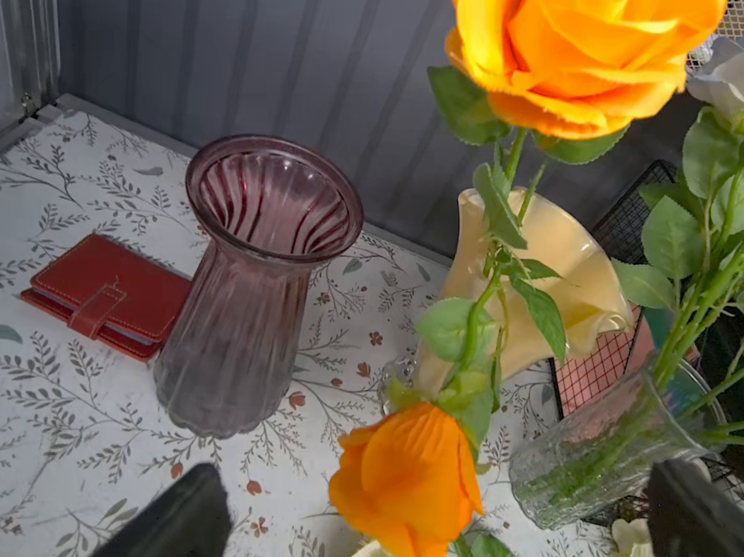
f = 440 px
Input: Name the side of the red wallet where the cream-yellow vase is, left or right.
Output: Right.
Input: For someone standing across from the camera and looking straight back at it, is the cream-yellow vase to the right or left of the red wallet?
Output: Left.
